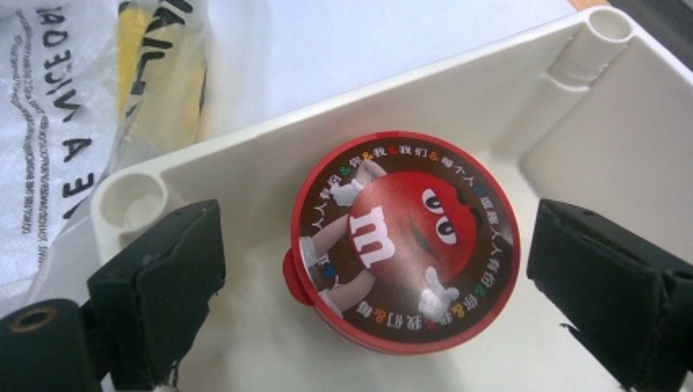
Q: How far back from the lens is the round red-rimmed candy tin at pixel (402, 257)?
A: 9.3 centimetres
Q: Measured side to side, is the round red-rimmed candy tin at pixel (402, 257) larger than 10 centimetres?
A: No
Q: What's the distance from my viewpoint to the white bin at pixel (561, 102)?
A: 15.6 centimetres
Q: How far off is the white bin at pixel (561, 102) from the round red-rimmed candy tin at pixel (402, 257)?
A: 11.7 centimetres
